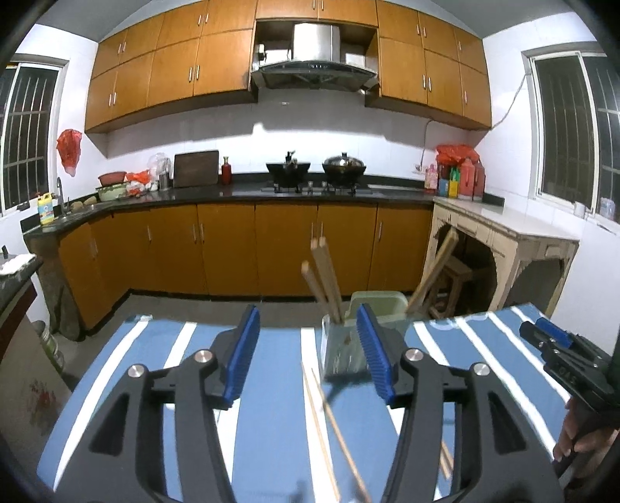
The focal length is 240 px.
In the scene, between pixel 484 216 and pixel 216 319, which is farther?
pixel 216 319

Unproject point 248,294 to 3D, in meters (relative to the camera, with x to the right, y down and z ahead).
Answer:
(-0.428, 0.297, 1.613)

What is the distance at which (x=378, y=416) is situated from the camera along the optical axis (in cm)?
29.1

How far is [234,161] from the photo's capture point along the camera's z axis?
177.7cm

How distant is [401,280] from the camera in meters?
1.651

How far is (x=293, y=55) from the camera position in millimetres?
1249

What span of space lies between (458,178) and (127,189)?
9.413 feet

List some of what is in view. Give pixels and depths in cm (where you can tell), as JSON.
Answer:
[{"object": "blue striped table", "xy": [271, 341], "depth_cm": 45.2}, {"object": "clear glass holder", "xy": [341, 348]}, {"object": "white side table", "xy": [503, 231], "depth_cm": 76.8}]

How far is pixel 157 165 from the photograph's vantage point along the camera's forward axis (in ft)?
5.412

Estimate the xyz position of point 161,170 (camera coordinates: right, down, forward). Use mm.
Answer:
(-1273, -707, 1666)

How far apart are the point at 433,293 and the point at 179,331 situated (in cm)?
148.2

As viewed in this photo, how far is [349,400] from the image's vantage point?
1.064 feet

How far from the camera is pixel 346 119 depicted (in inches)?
67.36

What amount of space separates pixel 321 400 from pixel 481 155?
2.326 m

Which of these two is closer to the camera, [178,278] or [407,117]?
[178,278]

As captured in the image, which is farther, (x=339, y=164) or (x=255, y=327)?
(x=339, y=164)

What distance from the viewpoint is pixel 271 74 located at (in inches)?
49.25

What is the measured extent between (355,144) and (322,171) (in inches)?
14.47
